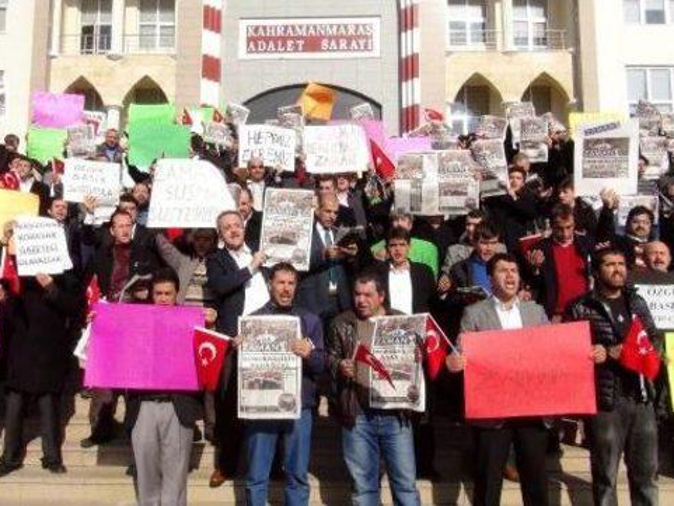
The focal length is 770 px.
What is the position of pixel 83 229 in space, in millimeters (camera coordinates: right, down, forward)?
(-2674, -251, 7993)

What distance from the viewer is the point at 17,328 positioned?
656cm

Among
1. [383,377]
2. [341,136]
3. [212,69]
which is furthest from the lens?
[212,69]

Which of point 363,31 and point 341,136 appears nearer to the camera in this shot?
point 341,136

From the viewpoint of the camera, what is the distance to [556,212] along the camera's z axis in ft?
22.1

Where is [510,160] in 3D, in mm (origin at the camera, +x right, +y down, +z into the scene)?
(2297, -1225, 10324)

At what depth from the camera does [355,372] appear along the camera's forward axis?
17.2 feet

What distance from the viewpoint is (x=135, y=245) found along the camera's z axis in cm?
703

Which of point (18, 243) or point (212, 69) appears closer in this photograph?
point (18, 243)

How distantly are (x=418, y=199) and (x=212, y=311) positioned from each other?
307 centimetres

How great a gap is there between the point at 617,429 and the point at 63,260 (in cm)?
439

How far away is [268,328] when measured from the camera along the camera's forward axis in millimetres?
5124

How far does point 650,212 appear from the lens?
781 centimetres

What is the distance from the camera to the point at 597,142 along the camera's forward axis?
7.98 m

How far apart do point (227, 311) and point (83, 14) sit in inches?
796

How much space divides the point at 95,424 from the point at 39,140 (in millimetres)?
7176

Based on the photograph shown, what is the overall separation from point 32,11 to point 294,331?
2051 centimetres

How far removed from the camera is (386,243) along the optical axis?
22.1ft

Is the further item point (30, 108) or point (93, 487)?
point (30, 108)

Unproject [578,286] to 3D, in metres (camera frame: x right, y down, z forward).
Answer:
(2.03, 0.28, 6.61)

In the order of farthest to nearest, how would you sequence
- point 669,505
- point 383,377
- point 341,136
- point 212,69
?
1. point 212,69
2. point 341,136
3. point 669,505
4. point 383,377

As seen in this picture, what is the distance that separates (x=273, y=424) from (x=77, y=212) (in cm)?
476

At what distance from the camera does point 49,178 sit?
34.0 ft
